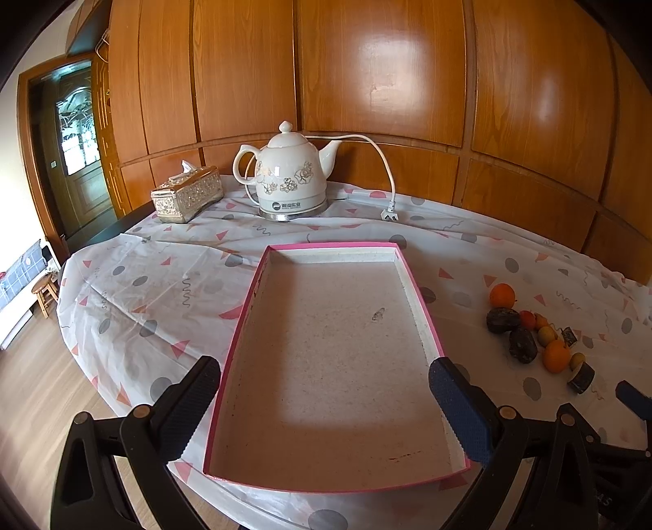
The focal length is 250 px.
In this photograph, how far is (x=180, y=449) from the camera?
0.06 metres

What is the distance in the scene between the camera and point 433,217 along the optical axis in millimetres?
475

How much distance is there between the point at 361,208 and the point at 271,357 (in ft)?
1.28

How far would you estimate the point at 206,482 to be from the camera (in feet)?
0.49

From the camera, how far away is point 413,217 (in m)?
0.49

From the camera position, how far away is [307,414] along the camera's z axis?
18.9cm

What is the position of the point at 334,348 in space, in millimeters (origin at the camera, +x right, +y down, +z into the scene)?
(10, 64, 242)

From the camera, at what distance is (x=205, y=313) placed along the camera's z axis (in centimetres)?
28.8

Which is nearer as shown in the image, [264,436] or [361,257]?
[264,436]

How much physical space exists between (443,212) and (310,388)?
45.7cm

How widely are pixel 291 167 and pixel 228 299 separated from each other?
10.70 inches

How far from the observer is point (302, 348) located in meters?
0.24

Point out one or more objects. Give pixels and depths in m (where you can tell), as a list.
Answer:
- silver tissue box [186,199]: 0.510 m
- shallow pink-rimmed tray [261,281]: 0.310 m
- small stool [44,288]
- white floral kettle [287,175]: 0.433 m

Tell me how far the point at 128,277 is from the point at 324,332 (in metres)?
0.39

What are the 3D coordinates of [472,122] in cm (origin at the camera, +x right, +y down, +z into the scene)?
(30.2, -32.7, 36.3)

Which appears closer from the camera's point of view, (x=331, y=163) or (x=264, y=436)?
(x=264, y=436)

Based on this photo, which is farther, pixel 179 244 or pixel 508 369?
pixel 179 244

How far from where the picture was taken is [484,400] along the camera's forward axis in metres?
0.07
